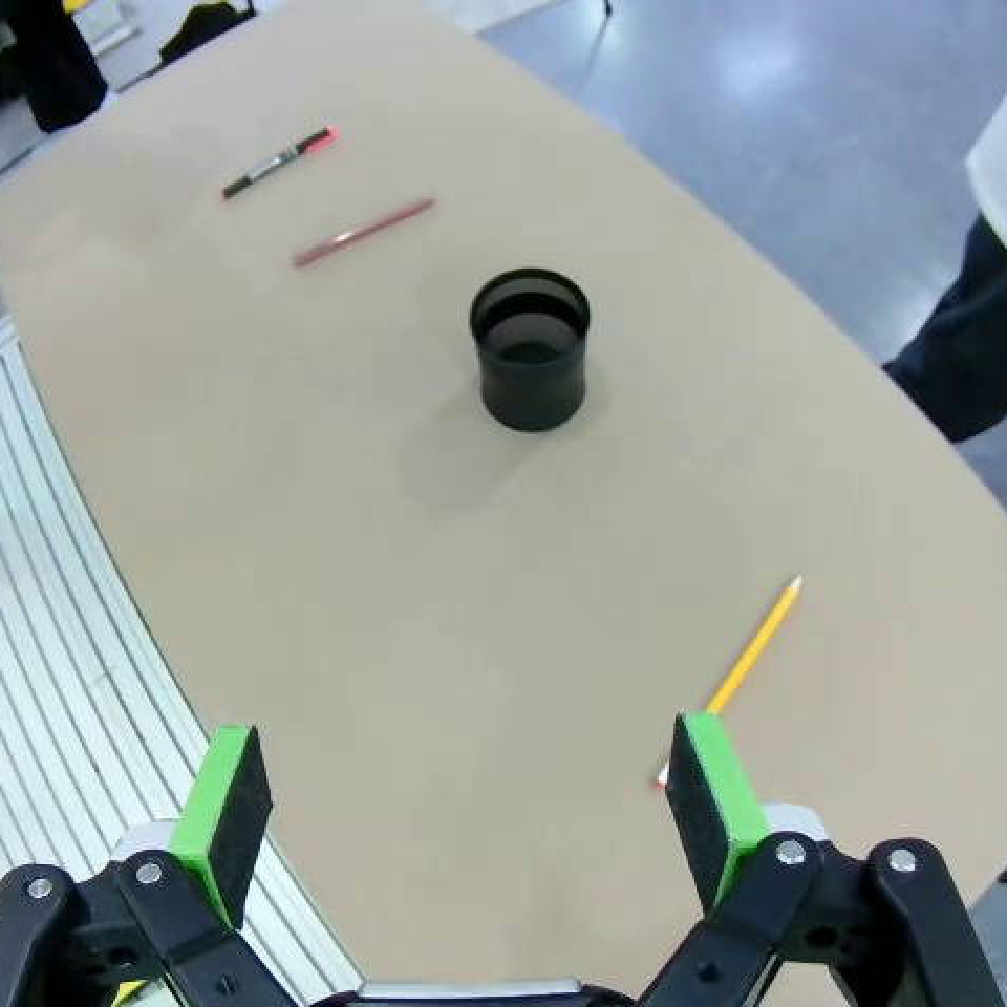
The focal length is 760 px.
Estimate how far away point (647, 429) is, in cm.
57.3
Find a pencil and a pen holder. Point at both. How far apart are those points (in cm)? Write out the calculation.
Pencil: pixel (741, 666), depth ≈ 50.0 cm
Pen holder: pixel (527, 315), depth ≈ 55.6 cm
Difference in the image plane ≈ 29.3 cm
Depth difference = 55.6 - 50.0 = 5.6 cm
Total distance = √(difference in the image plane² + depth difference²) = √(29.3² + 5.6²) = 29.8 cm
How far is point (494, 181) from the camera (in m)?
0.673
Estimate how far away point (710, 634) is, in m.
0.516
